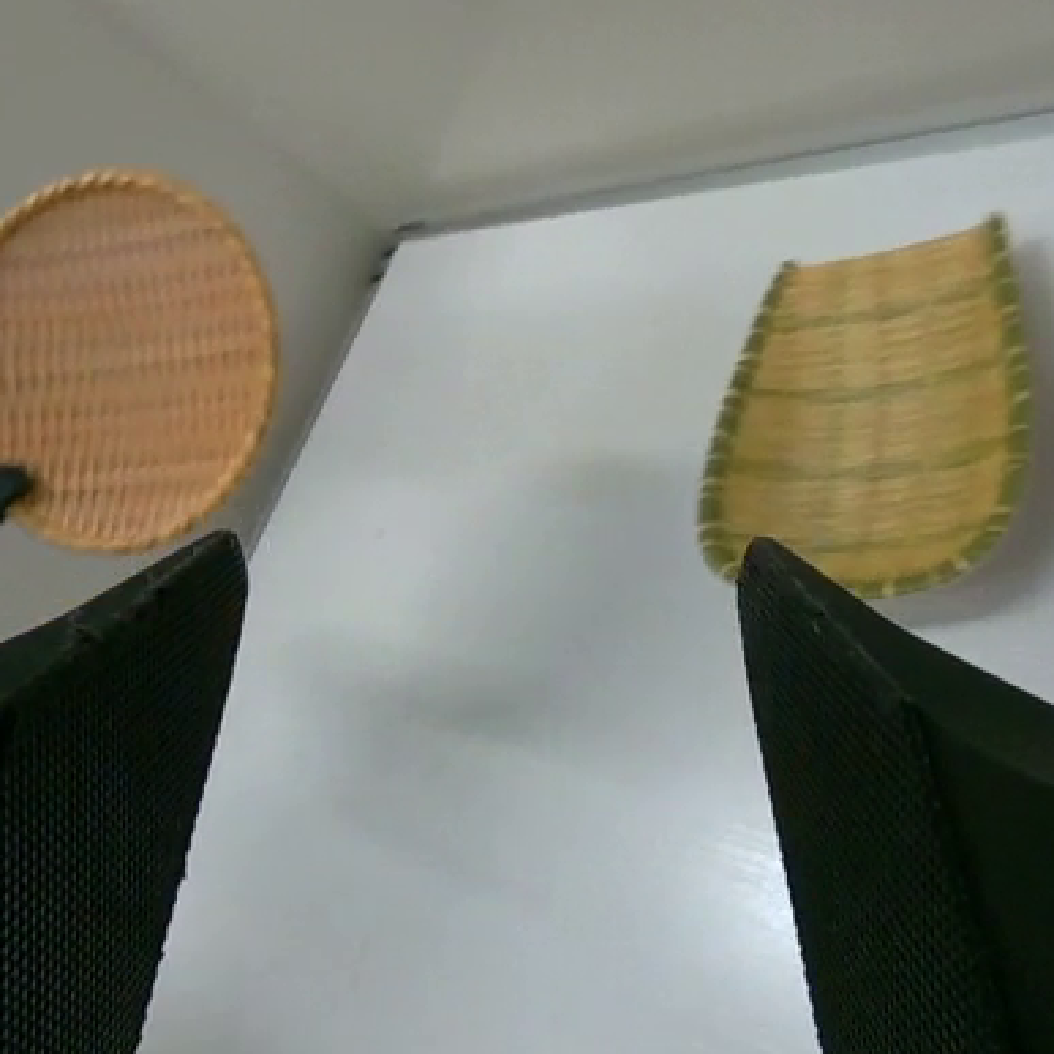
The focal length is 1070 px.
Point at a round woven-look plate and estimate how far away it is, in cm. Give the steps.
Position in the image: (110, 344)
Edge pixels: (111, 170), (111, 551)
Size in the image = 551 - 170 = 381 px
Physical size ~ 17.4 cm
Depth = focal length * physical size / size in the image = 1070 * 17.4 / 381 = 48.9 cm
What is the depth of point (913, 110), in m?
0.644
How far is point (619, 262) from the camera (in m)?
0.770
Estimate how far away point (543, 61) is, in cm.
73.2
